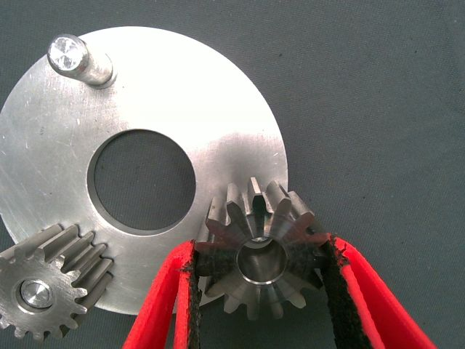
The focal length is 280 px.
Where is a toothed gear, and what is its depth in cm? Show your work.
Location: (257, 245)
Endpoints: (198, 236), (325, 263)
Apparent size = sqrt((325 - 198)^2 + (263 - 236)^2) = 130 px
Physical size ≈ 4.0 cm
Depth = focal length * physical size / apparent size = 280 * 4.0 / 130 = 8.6 cm
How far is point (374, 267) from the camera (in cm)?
14.9
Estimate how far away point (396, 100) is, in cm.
13.5
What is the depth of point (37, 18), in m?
0.12
